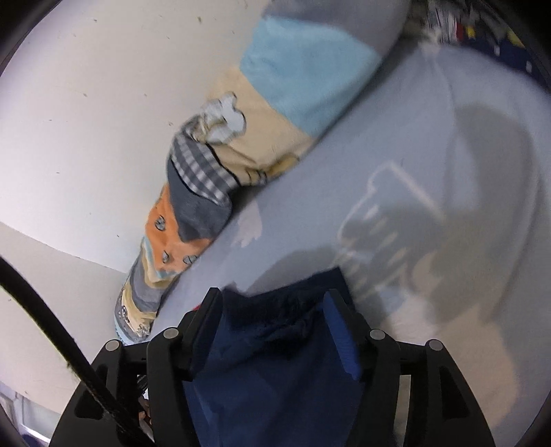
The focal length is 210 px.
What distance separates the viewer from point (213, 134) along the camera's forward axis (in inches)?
10.54

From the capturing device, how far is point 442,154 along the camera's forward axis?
11.2cm

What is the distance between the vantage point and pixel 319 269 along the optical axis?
17.9 cm

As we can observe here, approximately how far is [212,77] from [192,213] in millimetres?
614

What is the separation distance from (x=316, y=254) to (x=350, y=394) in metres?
0.122

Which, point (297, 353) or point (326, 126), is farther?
point (326, 126)

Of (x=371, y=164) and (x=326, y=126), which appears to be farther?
(x=326, y=126)

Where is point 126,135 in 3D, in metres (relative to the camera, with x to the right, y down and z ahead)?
(-0.607, -0.410, 0.636)

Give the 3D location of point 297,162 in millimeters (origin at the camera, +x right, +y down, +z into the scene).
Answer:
(29, -98, 266)

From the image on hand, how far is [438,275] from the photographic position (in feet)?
0.319

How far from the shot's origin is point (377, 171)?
0.524ft

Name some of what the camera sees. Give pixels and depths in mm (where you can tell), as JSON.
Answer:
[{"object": "black cable", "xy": [44, 318]}, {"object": "bolster", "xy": [275, 137], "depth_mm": 236}]

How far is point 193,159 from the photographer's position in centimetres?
27.4

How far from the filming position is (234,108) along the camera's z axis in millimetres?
242

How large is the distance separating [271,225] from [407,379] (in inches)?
8.80

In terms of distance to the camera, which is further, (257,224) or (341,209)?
(257,224)

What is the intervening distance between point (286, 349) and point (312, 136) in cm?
22.8

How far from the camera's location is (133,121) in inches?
23.83
